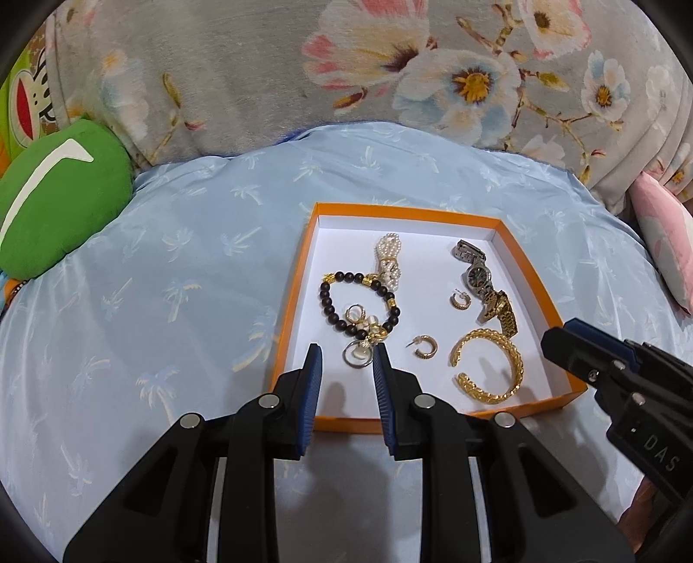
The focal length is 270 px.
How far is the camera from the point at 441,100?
0.33 metres

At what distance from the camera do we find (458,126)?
0.36 m

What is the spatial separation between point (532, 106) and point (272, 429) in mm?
544

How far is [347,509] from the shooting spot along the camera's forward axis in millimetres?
103

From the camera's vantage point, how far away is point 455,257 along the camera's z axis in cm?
25.0

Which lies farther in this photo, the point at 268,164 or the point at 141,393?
the point at 268,164

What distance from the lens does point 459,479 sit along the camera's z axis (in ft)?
0.15

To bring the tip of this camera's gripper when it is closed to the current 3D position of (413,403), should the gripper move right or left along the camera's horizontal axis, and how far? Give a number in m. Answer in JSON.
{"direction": "right", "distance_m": 0.021}

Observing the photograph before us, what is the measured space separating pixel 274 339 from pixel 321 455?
0.285ft

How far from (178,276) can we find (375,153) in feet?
0.96

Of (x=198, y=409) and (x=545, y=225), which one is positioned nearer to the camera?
(x=198, y=409)

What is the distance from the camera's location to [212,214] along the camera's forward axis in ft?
0.91

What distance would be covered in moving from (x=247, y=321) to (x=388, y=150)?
29.7 cm

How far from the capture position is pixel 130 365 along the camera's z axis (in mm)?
149

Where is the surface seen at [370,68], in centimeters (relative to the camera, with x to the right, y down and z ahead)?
(3.4, -30.7, 29.3)

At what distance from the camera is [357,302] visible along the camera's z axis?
20.7cm

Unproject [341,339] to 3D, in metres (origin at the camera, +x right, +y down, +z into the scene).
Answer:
(-0.003, 0.041, 0.184)

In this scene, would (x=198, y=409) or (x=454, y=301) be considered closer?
(x=198, y=409)

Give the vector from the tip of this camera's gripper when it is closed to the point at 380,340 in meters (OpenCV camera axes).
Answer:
(0.024, 0.006, 0.051)

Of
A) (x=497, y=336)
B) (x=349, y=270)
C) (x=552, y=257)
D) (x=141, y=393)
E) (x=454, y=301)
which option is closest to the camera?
(x=141, y=393)

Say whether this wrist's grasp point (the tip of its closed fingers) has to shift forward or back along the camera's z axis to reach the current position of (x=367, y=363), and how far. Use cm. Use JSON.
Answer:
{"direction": "forward", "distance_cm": 4.0}

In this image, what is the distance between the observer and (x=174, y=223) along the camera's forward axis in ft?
0.88

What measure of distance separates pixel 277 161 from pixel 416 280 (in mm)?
267

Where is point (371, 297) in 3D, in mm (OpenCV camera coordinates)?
(20, 13, 212)

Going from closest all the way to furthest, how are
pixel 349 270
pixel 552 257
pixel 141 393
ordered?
pixel 141 393
pixel 349 270
pixel 552 257

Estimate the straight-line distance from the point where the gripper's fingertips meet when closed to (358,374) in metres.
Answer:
0.04

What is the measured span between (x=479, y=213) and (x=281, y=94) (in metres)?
0.33
